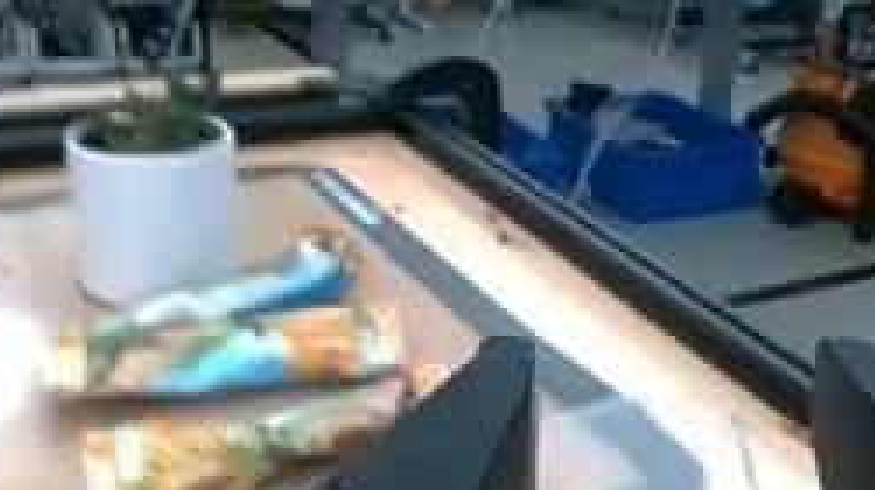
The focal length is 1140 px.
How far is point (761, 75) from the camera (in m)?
3.858
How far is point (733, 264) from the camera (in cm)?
267.4
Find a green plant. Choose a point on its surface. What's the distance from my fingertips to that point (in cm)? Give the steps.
Where the fingertips would meet: at (680, 385), depth ≈ 10.9 cm
Green plant: at (162, 124), depth ≈ 52.7 cm
Forward = object depth - fingertip depth = 52.7 - 10.9 = 41.8 cm
Right of the fingertips ≈ -19.9 cm
Down from the fingertips ≈ -4.9 cm
Straight-line distance = √(forward² + right² + down²) = √(41.8² + (-19.9)² + (-4.9)²) = 46.6 cm
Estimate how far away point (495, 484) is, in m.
0.076
